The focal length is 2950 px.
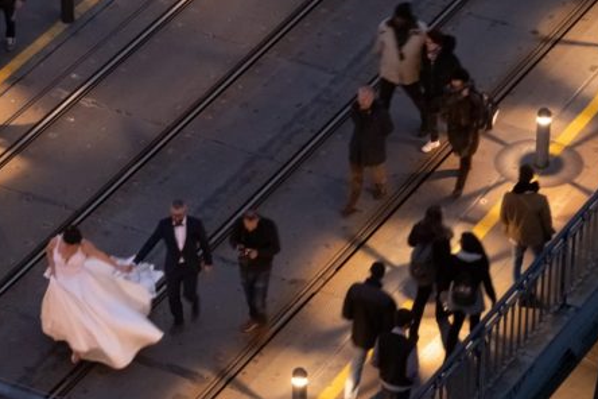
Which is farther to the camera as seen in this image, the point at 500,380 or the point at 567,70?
the point at 567,70

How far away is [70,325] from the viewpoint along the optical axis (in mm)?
30148

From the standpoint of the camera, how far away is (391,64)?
1300 inches

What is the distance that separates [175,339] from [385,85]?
4347mm

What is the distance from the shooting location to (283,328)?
3090 centimetres

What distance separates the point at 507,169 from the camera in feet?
109

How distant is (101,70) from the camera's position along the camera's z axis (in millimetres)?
35035

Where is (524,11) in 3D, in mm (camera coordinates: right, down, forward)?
(2757, -2297, 36071)

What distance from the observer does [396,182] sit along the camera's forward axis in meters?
33.0

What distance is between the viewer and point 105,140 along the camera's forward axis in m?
33.8

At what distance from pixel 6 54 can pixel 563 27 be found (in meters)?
6.75

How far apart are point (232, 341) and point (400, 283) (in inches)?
77.8

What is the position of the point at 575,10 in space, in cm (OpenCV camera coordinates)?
(338, -231, 3608)

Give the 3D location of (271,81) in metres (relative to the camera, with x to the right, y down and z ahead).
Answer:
(-0.33, -1.40, 34.89)

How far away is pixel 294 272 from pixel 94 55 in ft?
16.5

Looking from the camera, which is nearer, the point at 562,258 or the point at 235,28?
the point at 562,258

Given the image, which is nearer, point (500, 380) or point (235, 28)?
point (500, 380)

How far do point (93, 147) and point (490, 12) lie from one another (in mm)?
5520

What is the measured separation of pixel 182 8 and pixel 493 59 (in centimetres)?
397

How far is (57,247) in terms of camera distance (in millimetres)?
29589

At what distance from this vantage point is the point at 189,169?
110 ft
